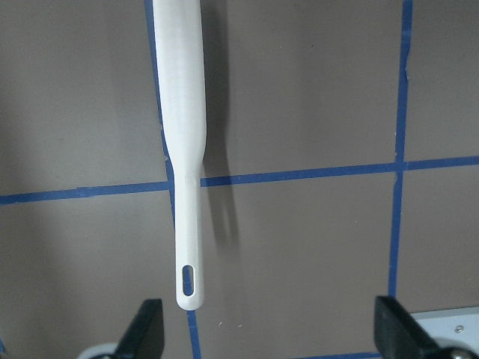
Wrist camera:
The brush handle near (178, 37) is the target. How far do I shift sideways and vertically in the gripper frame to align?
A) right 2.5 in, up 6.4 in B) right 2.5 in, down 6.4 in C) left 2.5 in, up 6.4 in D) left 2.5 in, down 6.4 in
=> C)
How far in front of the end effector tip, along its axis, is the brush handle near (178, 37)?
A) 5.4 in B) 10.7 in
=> A)
